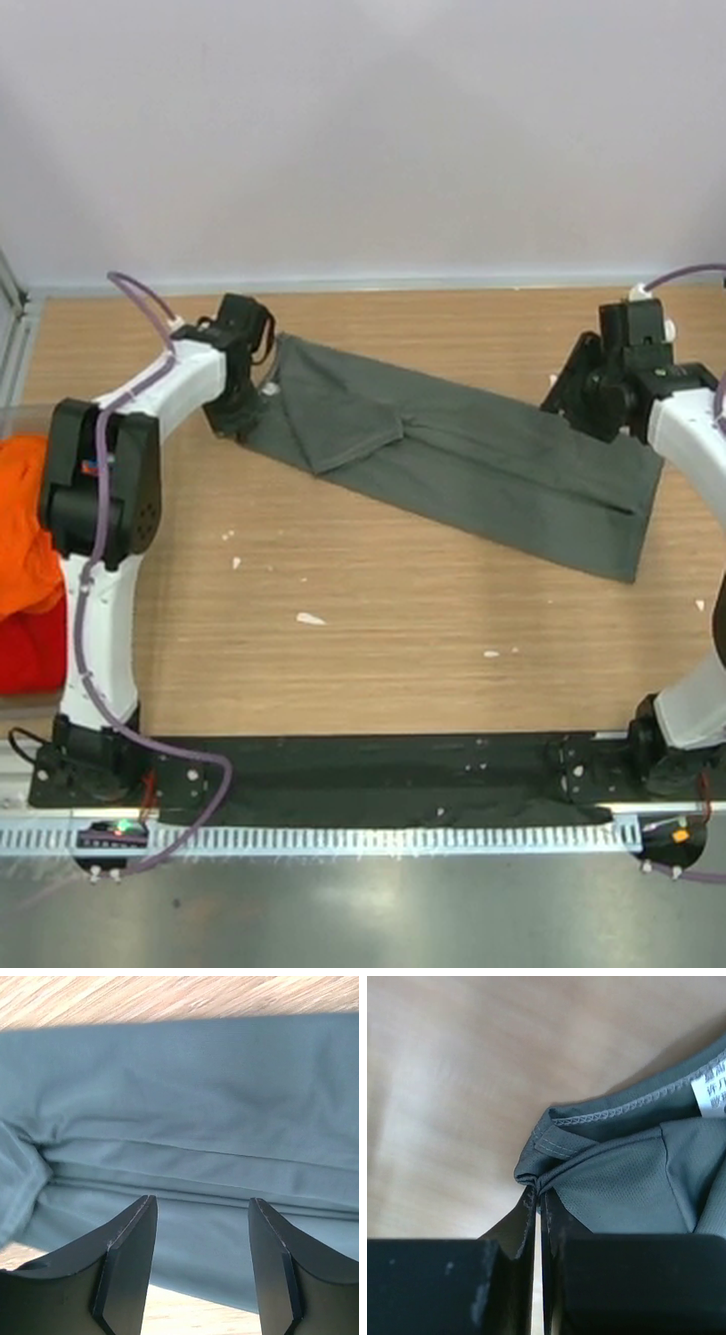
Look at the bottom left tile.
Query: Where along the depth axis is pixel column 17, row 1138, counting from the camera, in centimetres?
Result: Approximately 36.6 centimetres
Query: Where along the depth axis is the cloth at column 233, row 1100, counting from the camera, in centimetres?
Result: Approximately 25.8 centimetres
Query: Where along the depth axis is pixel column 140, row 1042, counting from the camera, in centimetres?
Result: Approximately 28.2 centimetres
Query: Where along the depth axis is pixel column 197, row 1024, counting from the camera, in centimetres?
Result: Approximately 25.7 centimetres
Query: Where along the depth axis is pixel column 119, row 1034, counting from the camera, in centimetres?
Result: Approximately 28.9 centimetres
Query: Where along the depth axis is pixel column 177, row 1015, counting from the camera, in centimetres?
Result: Approximately 26.3 centimetres
